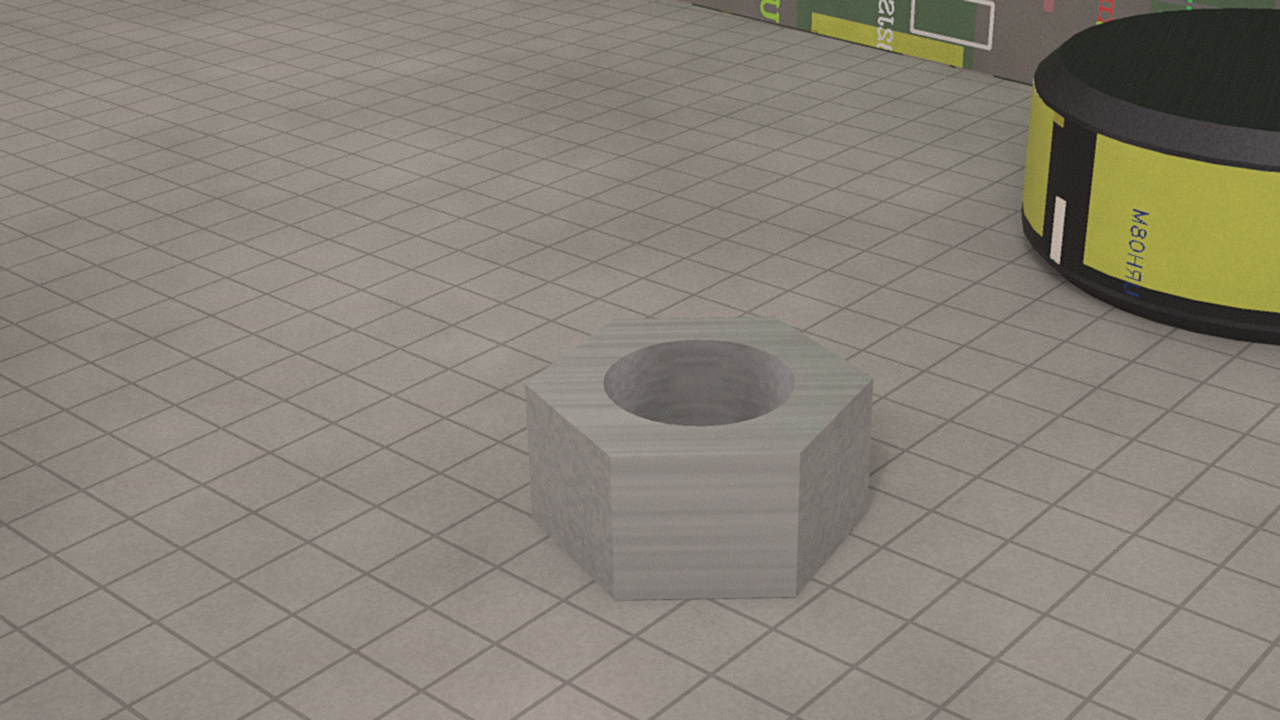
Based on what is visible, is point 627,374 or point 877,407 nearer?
point 627,374

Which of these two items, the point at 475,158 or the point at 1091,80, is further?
the point at 475,158

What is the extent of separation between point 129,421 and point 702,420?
0.087m

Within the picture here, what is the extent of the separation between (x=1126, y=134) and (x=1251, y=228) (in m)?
0.024

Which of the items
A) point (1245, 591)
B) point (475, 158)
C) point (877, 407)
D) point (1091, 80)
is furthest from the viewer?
point (475, 158)

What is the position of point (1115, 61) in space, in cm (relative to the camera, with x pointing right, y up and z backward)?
(8.2, 5.1, -28.5)

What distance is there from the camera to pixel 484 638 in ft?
0.645

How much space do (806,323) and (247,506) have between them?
0.323 ft

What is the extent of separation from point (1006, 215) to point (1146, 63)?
0.143 ft

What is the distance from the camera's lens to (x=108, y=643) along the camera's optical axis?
0.197 m

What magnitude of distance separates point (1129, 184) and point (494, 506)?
11.5cm

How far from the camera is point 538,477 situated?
0.704 ft

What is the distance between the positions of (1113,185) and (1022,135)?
96mm

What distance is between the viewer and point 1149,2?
361 mm

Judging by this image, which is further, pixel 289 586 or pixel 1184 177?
pixel 1184 177

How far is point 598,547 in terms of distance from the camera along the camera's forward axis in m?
0.203

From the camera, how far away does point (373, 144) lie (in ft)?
1.186

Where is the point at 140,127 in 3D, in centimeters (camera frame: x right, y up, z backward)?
(-11.3, 5.3, -37.5)

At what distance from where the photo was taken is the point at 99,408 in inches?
9.90

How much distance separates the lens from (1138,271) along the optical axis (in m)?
0.267

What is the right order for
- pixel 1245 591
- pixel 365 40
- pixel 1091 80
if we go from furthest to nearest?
pixel 365 40 > pixel 1091 80 > pixel 1245 591

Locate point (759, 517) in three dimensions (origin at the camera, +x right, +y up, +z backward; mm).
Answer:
(14, -19, -197)

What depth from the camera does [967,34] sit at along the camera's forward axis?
39.9 centimetres
